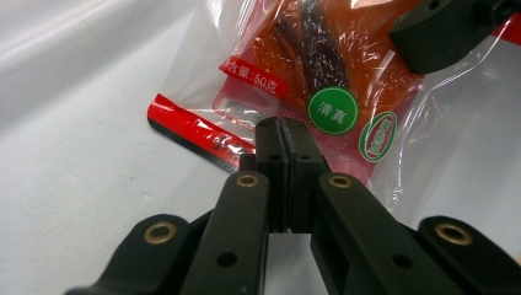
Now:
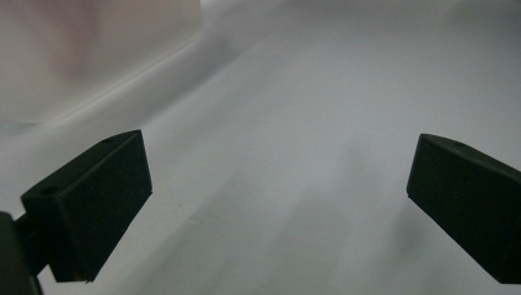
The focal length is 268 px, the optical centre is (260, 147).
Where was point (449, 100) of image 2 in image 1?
hidden
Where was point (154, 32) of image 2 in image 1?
out of view
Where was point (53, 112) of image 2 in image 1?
out of view
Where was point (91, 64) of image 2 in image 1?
out of view
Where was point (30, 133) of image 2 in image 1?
out of view
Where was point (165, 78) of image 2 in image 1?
[110, 24]
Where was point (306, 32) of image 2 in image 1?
out of view
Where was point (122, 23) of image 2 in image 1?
out of view
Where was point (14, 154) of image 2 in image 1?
out of view
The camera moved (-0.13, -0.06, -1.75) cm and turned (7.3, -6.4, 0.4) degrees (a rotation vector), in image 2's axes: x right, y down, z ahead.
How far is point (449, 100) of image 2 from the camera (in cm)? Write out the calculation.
Match in image 1: hidden, so can't triangulate
Estimated depth ~ 15.3 cm
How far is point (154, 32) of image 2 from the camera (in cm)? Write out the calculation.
Match in image 1: out of view, so can't triangulate
Estimated depth ~ 15.8 cm
